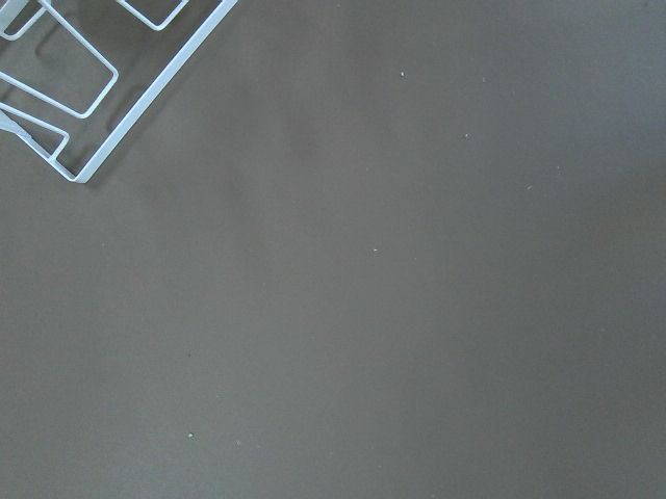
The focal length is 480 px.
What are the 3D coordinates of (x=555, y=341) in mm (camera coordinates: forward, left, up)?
(359, -165, -66)

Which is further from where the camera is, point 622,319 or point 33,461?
point 33,461

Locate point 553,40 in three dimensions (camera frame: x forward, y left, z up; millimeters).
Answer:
(354, -161, 156)

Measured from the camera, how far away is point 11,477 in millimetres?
386

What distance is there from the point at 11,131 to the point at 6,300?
133 millimetres

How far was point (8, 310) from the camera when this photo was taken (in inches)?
15.06

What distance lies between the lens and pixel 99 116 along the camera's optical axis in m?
0.374

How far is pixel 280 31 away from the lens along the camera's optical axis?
36.4 cm

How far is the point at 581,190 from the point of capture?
0.355m

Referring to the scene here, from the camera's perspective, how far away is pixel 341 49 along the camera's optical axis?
1.189 ft

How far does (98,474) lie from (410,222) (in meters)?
0.315

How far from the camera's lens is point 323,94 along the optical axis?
0.364m

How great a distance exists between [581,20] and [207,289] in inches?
13.47

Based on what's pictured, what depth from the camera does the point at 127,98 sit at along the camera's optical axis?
1.221 ft

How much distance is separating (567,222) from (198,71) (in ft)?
0.982

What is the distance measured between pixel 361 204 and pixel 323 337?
0.346ft

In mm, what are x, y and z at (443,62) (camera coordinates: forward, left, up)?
(358, -82, 141)

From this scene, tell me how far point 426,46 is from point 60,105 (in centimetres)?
27.9

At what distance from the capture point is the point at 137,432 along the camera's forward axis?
379 millimetres

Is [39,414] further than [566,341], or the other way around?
[39,414]

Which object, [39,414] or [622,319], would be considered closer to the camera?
[622,319]
